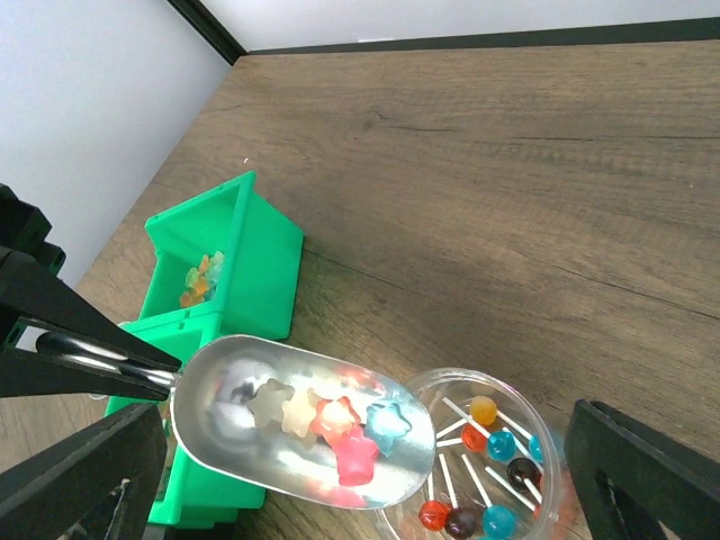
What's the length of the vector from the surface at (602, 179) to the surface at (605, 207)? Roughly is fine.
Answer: Roughly 2 centimetres.
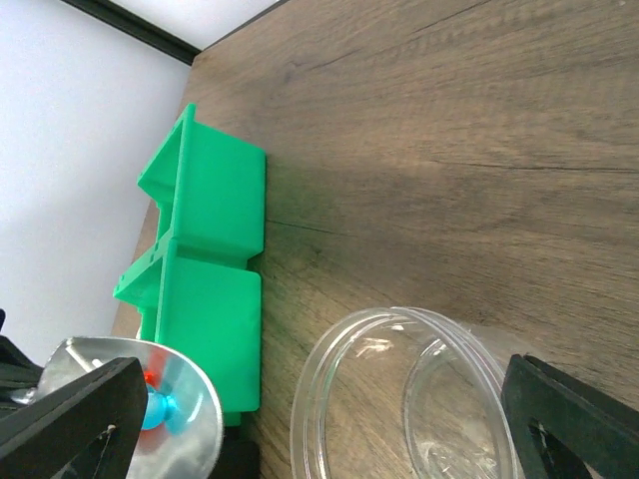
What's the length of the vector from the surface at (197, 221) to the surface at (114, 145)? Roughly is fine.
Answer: Roughly 51 centimetres.
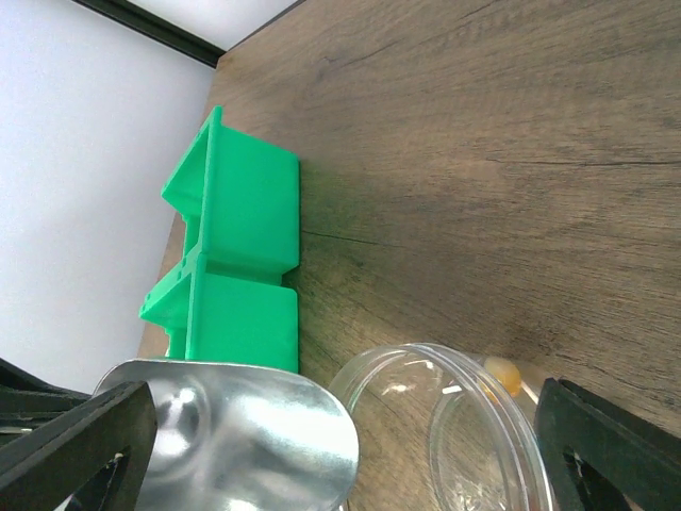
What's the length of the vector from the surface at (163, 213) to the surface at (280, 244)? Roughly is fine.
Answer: Roughly 49 centimetres.
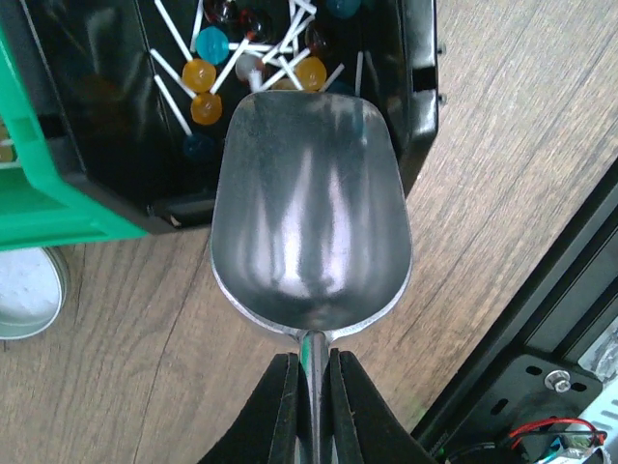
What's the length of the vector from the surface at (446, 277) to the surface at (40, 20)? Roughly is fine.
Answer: Roughly 21 centimetres.
